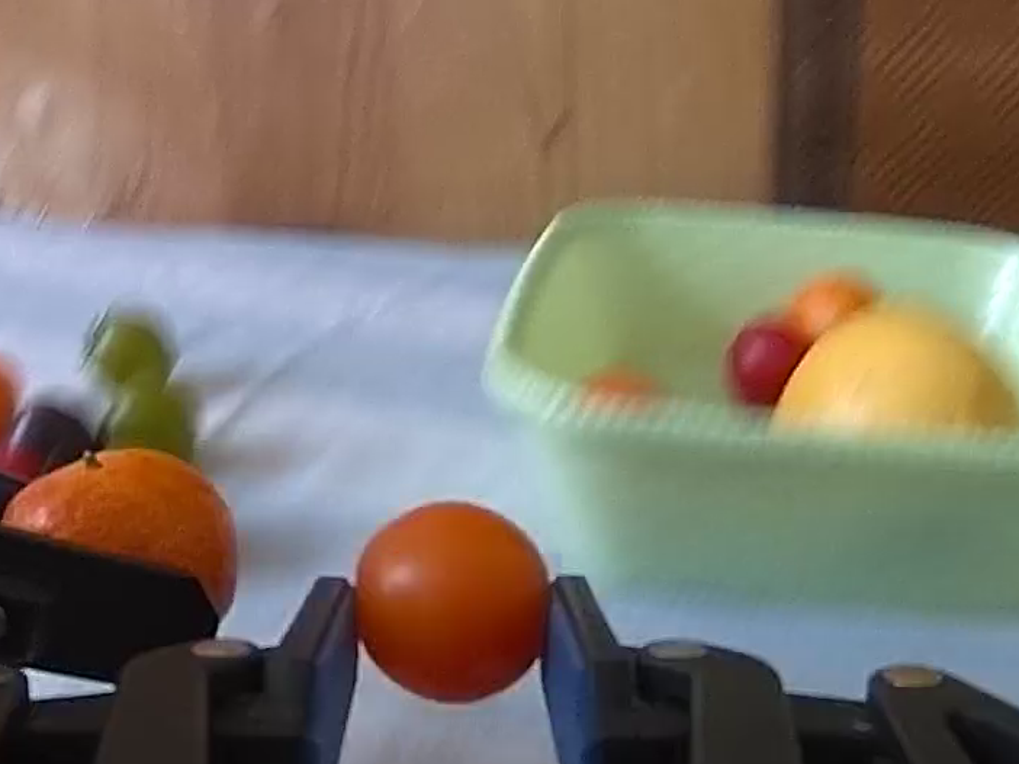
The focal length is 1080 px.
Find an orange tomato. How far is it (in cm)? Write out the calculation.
Location: (449, 584)
Edges: (452, 503), (452, 703)
Apparent span = 703 - 503 = 200 px
Physical span ~ 2.7 cm
Distance = focal length * physical span / apparent span = 1080 * 2.7 / 200 = 14.6 cm
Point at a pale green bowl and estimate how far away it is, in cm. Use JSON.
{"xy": [682, 493], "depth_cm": 22.2}
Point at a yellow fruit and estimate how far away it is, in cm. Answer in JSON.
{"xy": [891, 368], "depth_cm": 22.3}
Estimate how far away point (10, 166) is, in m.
0.598
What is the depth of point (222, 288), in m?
0.465
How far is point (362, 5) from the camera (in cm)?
49.8
